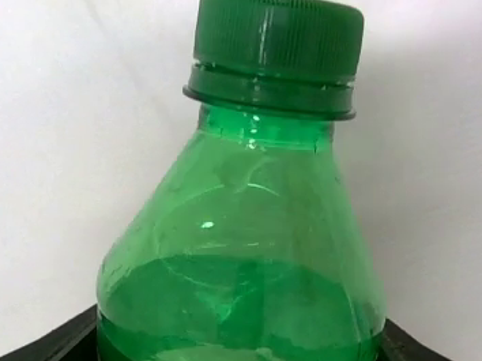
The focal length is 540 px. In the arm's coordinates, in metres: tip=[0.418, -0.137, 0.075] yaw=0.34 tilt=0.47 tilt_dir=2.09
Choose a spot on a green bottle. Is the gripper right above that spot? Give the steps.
Green bottle: pixel (241, 323)
Where the gripper would land: (234, 313)
Error right in the picture ≈ 0.008 m
Error up in the picture ≈ 0.026 m
Picture right, in the arm's axes = (cos(yaw), sin(yaw)) = (cos(0.34), sin(0.34)) = (0.943, 0.333)
Picture up, in the arm's axes = (-sin(yaw), cos(yaw)) = (-0.333, 0.943)
Move = error right × picture right + error up × picture up = 0.008 × (0.943, 0.333) + 0.026 × (-0.333, 0.943) = (-0.001, 0.027) m
Target = tip + move = (0.418, -0.137) + (-0.001, 0.027) = (0.417, -0.110) m
Length of the move = √((-0.001)² + 0.027²) = 0.027 m
Lined up (within 0.02 m)? 0.027 ≥ 0.02, so no
